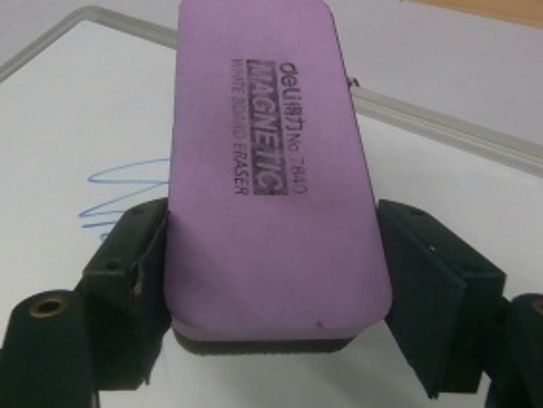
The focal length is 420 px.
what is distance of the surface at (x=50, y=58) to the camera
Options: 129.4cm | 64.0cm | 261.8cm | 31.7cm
31.7cm

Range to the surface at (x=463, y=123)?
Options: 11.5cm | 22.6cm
22.6cm

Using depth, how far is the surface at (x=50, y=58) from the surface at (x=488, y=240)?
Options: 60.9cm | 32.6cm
32.6cm

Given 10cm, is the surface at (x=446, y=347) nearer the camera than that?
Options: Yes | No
Yes

